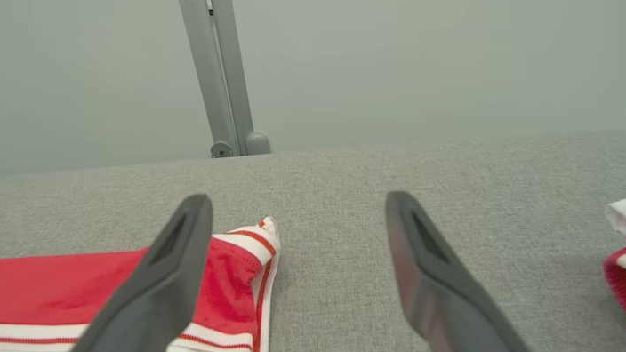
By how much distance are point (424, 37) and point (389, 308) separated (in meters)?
0.494

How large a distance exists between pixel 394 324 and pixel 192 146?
22.14 inches

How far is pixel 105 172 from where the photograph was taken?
41.1 centimetres

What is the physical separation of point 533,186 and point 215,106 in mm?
491

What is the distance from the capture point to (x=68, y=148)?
72.6 centimetres

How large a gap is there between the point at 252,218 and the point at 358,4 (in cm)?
41.7

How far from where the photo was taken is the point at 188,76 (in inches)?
25.97

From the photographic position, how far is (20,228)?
1.082 feet

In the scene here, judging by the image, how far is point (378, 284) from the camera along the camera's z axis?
0.256 metres

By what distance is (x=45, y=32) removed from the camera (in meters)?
0.622

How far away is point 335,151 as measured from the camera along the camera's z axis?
41.0 centimetres

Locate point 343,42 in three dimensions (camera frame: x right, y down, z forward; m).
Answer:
(0.045, -0.195, 0.646)

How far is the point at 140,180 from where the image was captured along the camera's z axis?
0.387 m

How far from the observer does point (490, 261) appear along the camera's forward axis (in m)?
0.269

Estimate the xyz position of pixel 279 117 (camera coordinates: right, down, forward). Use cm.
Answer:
(-5.4, -9.4, 71.3)

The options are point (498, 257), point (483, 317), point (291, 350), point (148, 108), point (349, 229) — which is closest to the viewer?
point (483, 317)

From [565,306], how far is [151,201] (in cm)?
29.2

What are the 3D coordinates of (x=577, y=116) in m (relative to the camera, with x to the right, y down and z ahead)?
(0.404, -0.092, 0.695)

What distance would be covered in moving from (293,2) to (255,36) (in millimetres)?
75

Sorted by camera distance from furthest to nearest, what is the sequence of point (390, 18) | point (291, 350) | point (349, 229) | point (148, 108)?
point (148, 108) → point (390, 18) → point (349, 229) → point (291, 350)

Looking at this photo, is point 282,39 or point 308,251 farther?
point 282,39

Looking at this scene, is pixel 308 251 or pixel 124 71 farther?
pixel 124 71

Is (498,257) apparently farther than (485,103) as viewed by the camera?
No
